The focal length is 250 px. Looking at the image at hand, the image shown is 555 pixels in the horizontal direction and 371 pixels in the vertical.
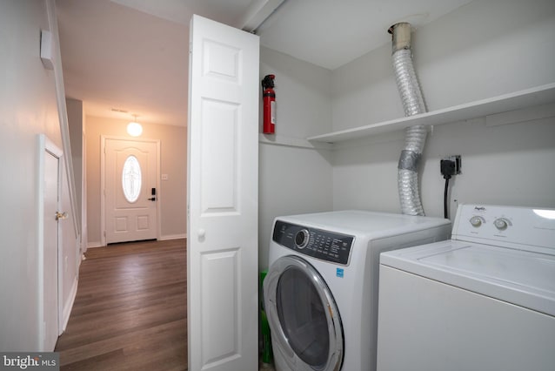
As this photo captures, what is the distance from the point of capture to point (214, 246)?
1.44 metres

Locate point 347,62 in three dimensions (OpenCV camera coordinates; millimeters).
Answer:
(588, -1033, 2078)

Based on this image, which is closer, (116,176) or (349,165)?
(349,165)

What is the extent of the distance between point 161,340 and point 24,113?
5.60 feet

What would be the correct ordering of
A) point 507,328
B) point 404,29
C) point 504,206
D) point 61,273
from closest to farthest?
point 507,328
point 504,206
point 404,29
point 61,273

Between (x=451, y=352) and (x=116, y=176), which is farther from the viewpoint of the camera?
(x=116, y=176)

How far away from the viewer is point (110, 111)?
4253 millimetres

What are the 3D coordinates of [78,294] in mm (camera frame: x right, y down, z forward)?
(-2125, 1167, 2645)

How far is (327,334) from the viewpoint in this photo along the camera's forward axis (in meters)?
1.12

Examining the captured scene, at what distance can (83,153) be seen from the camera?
387 centimetres

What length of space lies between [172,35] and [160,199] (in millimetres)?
3801

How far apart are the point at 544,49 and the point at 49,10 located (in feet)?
8.98

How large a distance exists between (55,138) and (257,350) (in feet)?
6.83

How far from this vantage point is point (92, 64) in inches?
103

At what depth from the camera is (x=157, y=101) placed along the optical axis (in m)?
3.75

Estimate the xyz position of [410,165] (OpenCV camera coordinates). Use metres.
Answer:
(0.82, -0.13, 1.53)

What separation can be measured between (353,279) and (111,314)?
2.36 meters

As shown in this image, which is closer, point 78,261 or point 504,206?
point 504,206

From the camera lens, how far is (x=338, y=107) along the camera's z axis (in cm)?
218

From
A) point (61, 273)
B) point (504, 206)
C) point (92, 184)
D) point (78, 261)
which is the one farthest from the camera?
point (92, 184)

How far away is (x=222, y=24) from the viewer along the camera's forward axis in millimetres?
1448

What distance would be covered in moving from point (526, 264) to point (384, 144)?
1144 millimetres

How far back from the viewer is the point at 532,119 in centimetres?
118
